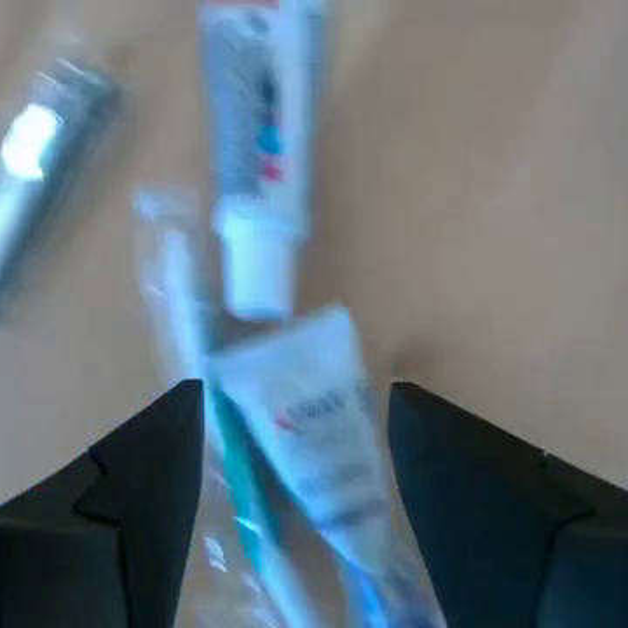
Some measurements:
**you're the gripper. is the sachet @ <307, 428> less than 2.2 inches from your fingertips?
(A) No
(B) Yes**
B

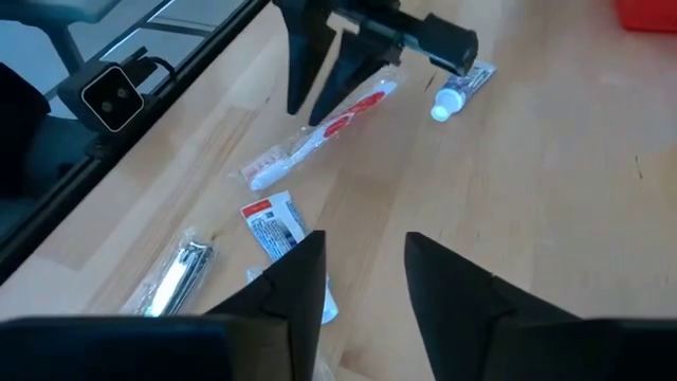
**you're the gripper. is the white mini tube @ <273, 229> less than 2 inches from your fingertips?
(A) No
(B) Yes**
A

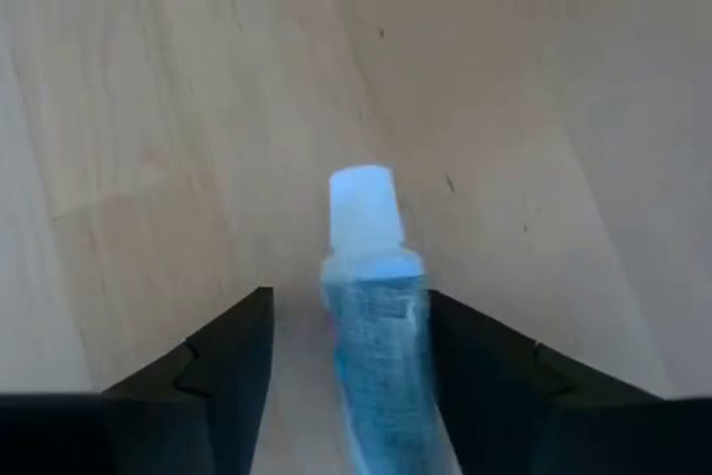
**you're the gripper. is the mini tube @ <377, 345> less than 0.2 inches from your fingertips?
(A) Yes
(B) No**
B

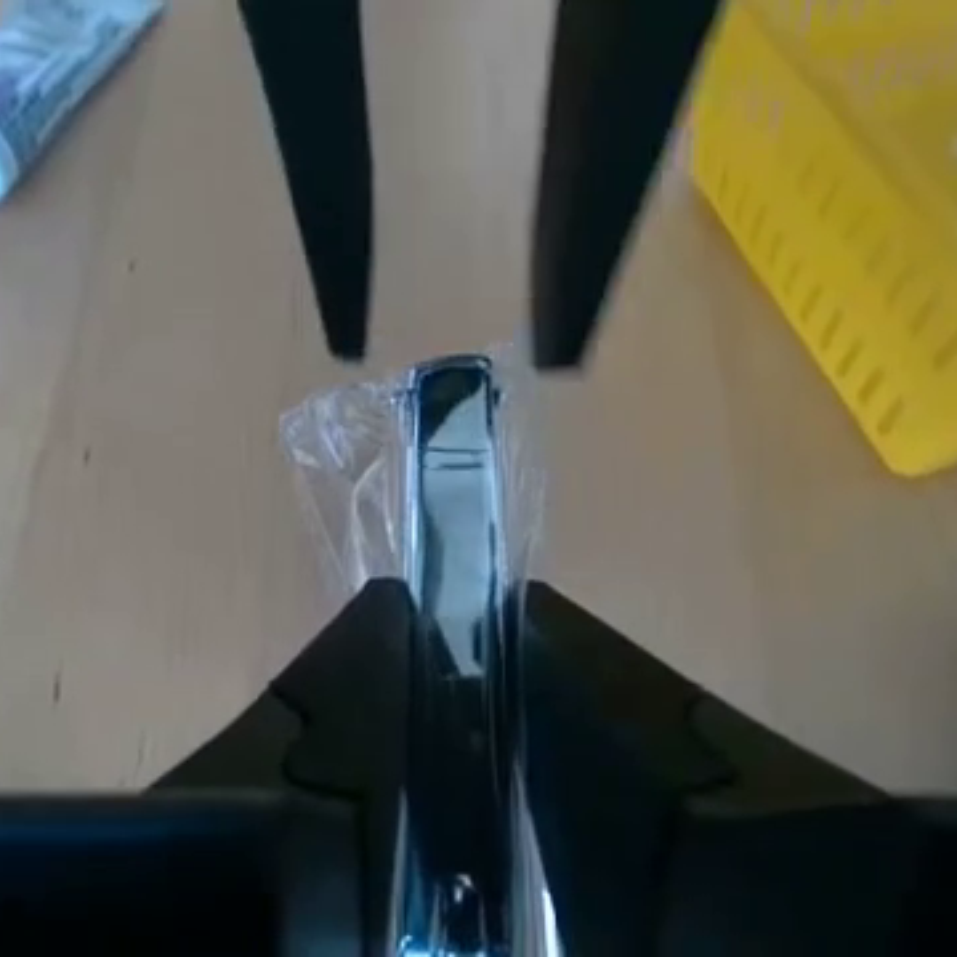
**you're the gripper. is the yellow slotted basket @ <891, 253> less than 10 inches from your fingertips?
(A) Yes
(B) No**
A

